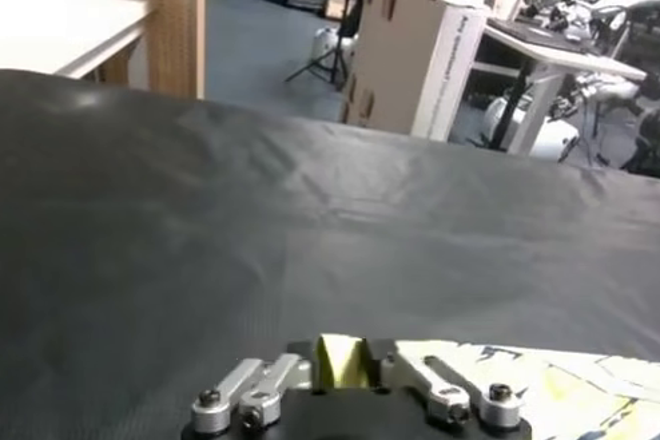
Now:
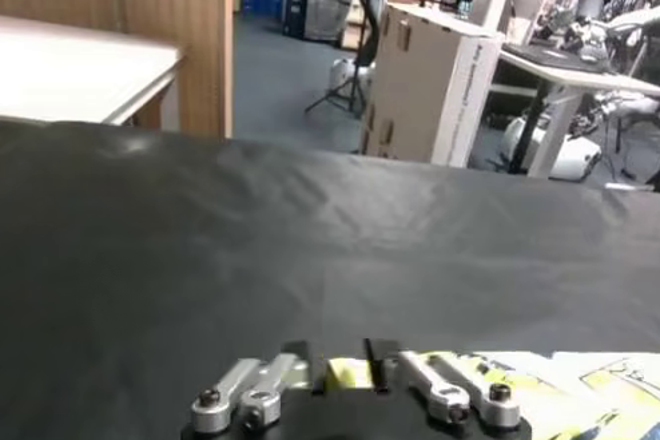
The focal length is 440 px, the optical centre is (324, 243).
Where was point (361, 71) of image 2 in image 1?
[344, 42]
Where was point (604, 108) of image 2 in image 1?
[585, 91]
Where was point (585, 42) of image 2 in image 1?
[570, 22]
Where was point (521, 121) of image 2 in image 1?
[503, 101]
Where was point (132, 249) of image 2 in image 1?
[75, 213]
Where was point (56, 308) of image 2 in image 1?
out of view
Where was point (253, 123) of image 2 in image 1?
[228, 88]
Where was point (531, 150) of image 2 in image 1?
[510, 131]
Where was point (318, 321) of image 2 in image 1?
[277, 297]
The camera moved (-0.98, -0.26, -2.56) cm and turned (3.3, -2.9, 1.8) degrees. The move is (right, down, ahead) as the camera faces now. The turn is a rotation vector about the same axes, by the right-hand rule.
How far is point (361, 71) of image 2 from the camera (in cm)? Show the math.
Match in image 1: (344, 42)
Lens distortion: small
With the camera's turn undone = (344, 42) rotated by (-3.3, 2.9, -1.8) degrees = (360, 70)
Shift in x = 360 − 361 = -1 px, too small to triangulate
Depth by eye ≈ 370.4 cm
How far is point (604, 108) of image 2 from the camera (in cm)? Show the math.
Match in image 1: (585, 91)
Lens distortion: small
With the camera's turn undone = (585, 91) rotated by (-3.3, 2.9, -1.8) degrees = (606, 106)
Shift in x = 606 − 604 = 2 px, too small to triangulate
Depth by eye ≈ 201.9 cm
